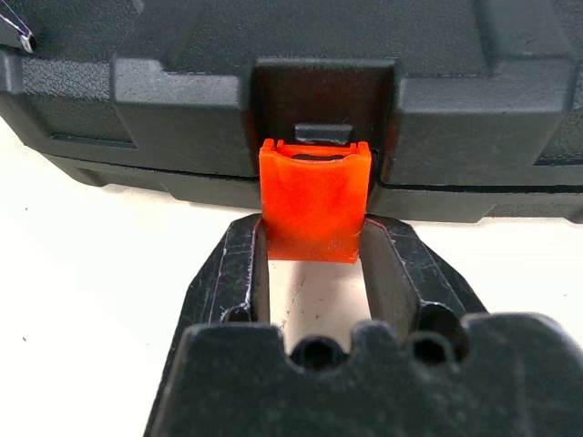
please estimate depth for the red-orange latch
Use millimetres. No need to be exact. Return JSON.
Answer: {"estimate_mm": 92}
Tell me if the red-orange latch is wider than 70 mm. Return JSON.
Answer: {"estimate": false}
